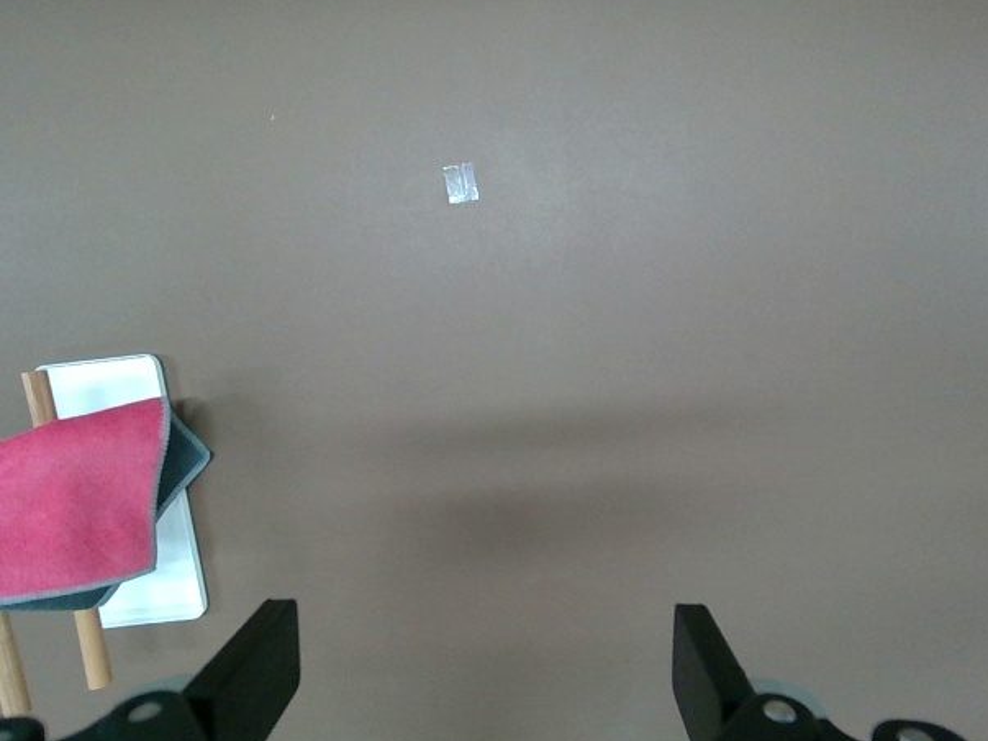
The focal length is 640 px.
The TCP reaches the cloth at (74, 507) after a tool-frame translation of 31.5 centimetres left, 5.7 centimetres down and 28.0 centimetres forward.
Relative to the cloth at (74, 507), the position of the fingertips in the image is lower.
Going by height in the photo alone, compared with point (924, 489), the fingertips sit lower.
